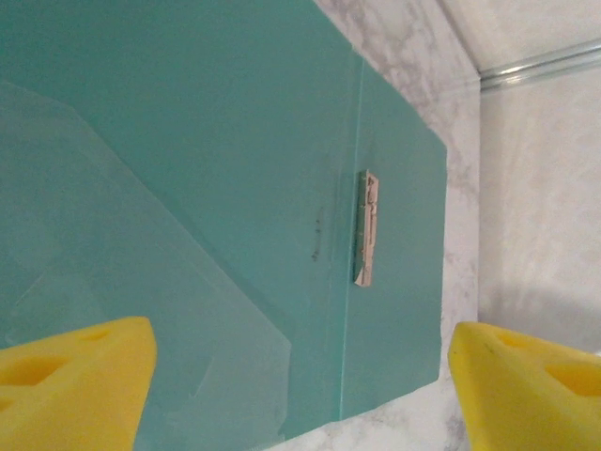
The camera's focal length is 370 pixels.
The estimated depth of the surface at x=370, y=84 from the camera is 34.2 centimetres.
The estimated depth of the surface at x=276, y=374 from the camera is 23.4 centimetres.
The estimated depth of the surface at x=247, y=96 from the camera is 22.3 centimetres.
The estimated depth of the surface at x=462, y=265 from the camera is 54.7 centimetres.
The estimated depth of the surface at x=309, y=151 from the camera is 26.8 centimetres.
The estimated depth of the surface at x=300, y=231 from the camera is 25.7 centimetres.
